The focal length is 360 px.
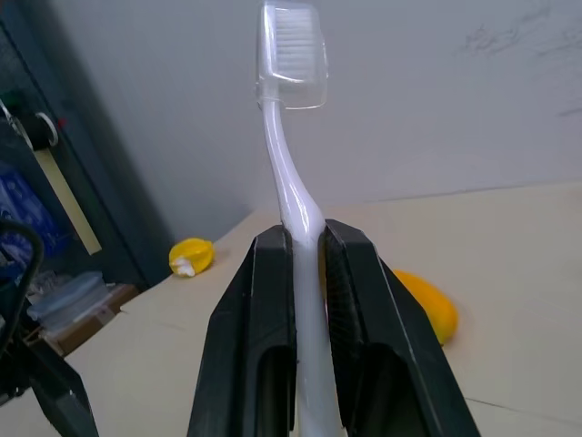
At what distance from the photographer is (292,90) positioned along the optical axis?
0.440ft

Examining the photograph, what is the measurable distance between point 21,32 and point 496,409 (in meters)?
1.231

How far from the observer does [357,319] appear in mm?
62

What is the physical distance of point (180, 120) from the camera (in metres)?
0.868

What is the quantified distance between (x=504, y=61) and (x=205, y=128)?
23.80 inches

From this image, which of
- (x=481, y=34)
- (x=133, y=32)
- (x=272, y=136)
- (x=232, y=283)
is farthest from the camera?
(x=133, y=32)

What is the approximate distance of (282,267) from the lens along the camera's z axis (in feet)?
0.229

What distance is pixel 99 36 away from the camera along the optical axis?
87.0 cm

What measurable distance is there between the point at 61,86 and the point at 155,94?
1.082ft

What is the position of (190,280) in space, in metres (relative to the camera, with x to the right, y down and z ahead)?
(-0.183, 0.127, 0.708)

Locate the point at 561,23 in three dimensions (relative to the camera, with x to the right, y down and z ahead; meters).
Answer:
(0.345, -0.239, 0.440)

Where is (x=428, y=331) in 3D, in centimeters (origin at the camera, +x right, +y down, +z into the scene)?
(2.5, 2.0, 6.1)

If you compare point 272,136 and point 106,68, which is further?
point 106,68

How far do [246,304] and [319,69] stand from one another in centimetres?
10.7

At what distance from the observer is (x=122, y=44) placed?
2.798 feet

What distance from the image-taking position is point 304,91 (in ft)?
0.444

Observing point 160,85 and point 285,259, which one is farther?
point 160,85

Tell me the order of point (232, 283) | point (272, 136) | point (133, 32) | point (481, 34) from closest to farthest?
point (232, 283)
point (272, 136)
point (481, 34)
point (133, 32)

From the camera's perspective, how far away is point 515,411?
0.834 feet

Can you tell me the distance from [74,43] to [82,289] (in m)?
0.676

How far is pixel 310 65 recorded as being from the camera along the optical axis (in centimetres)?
13.9

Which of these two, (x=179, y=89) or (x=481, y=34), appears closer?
(x=481, y=34)

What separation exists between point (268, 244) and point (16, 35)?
1.175 m
